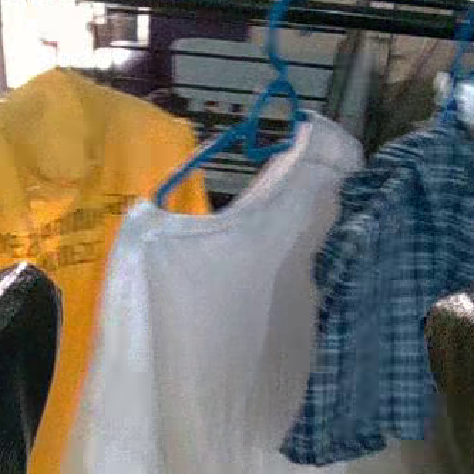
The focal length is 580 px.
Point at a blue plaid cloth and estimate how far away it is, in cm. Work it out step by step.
Position in the image: (413, 238)
Edge pixels: (334, 460), (456, 123)
Apparent size = sqrt((456 - 334)**2 + (460 - 123)**2) = 358 px
Real size ~ 29.2 cm
Depth = focal length * real size / apparent size = 580 * 29.2 / 358 = 47.3 cm
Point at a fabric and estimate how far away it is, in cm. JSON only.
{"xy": [33, 181], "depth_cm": 52.7}
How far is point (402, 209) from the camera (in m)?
0.456
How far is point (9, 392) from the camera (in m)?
0.077
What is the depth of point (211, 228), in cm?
44.8
